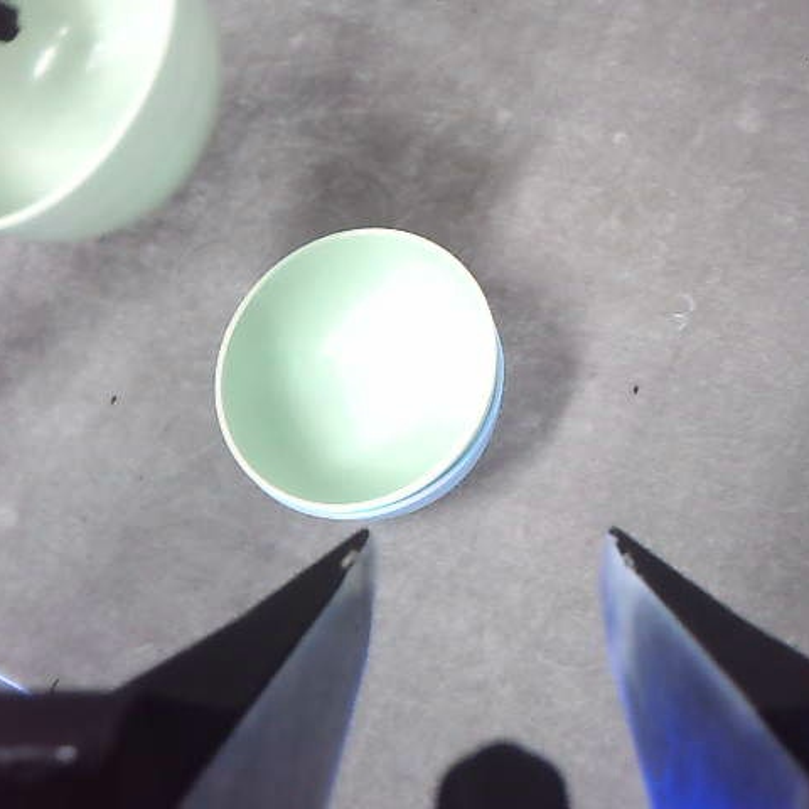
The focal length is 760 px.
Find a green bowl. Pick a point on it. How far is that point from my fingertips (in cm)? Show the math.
Where the fingertips would meet: pixel (489, 548), depth ≈ 13.4 cm
Green bowl: pixel (359, 358), depth ≈ 40.3 cm
Ahead = object depth - fingertip depth = 40.3 - 13.4 = 26.9 cm
Right of the fingertips ≈ -6.9 cm
Down from the fingertips ≈ -4.9 cm
Straight-line distance = sqrt(ahead^2 + right^2 + down^2) = sqrt(26.9^2 + (-6.9)^2 + (-4.9)^2) = 28.2 cm
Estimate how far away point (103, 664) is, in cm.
37.9
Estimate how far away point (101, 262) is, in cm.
48.9
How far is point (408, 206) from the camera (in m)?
0.468
